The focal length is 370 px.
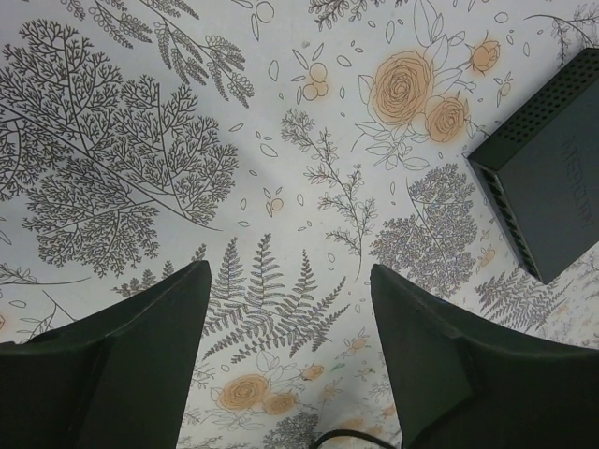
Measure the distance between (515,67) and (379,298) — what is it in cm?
18.0

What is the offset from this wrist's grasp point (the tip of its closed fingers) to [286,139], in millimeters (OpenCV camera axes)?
(-1, -64, 41)

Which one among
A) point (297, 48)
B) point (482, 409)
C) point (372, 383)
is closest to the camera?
point (482, 409)

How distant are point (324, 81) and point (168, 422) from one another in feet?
0.521

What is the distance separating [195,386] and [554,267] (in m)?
0.300

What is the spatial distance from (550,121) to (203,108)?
0.661 feet

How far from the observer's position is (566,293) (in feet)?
1.279

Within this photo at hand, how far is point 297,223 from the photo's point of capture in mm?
218

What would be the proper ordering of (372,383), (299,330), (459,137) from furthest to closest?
1. (372,383)
2. (299,330)
3. (459,137)

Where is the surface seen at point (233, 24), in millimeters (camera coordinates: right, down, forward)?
(-25, -87, 156)

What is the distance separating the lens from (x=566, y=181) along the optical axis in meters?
0.250

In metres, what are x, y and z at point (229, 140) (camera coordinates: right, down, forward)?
(-0.031, -0.043, 0.180)

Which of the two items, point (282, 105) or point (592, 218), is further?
point (592, 218)

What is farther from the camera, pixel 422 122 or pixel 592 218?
pixel 592 218

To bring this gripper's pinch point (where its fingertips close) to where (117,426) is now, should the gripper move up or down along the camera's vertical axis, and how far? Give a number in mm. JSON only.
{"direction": "down", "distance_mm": 23}

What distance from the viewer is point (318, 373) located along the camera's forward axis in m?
0.301

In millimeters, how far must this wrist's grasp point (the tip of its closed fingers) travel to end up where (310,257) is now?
87

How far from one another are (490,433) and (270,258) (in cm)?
16.8

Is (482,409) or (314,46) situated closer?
(482,409)

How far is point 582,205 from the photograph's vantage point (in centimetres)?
27.1

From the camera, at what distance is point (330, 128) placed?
196mm

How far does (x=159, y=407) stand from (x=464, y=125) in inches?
8.78

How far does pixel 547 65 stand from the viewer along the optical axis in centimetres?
22.7

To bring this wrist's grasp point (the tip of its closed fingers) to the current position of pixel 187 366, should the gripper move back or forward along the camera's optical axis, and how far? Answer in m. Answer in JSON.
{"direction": "back", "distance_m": 0.028}

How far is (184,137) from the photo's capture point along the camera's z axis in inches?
6.75

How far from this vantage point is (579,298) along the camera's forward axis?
40.8 centimetres

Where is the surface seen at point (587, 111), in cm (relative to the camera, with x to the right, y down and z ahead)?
(18.1, -7.1, 22.2)
